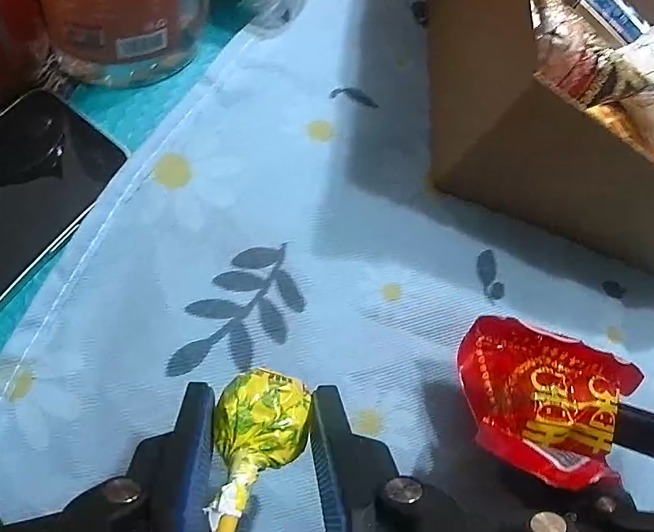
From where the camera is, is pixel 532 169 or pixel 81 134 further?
pixel 532 169

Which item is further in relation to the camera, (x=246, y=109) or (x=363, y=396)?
(x=246, y=109)

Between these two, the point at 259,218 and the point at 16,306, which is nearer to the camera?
the point at 16,306

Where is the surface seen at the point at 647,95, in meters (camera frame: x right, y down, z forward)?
(0.209, -0.106, 0.247)

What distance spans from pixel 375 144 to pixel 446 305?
8.5 centimetres

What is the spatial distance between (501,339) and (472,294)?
45 millimetres

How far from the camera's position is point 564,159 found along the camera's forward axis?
19.9cm

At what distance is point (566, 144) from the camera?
190 mm

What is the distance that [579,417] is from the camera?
15.8 centimetres

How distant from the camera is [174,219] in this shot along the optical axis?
0.607 ft

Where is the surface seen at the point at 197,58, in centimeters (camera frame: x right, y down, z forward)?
(-6.1, -10.3, 21.8)

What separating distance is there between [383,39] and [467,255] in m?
0.14

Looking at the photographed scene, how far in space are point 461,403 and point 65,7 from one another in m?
0.24

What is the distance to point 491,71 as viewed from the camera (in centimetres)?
19.5

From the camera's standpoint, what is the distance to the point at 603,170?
19.7 centimetres

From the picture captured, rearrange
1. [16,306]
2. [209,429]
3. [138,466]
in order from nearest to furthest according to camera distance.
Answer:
[138,466] < [209,429] < [16,306]

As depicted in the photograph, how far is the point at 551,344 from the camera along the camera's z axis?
0.17 metres

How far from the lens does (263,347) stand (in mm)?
181

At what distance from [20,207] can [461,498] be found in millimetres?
220

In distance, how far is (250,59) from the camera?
224mm

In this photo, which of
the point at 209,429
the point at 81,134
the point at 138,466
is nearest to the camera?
the point at 138,466

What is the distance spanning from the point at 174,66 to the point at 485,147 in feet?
0.48

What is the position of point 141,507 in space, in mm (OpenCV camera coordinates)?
(-30, 41, 71)
